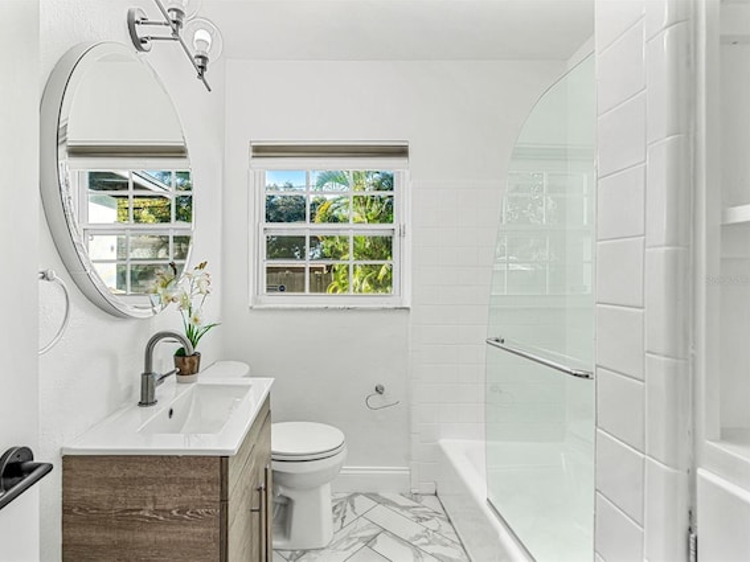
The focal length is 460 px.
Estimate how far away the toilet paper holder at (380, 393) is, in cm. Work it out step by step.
Opposite edges: (375, 384), (397, 405)
Real size ≈ 17.9 cm
Size in pixels = √((397 - 375)² + (405 - 384)²) = 30 px
Depth = focal length × real size / size in pixels = 460 × 17.9 / 30 = 274.5 cm
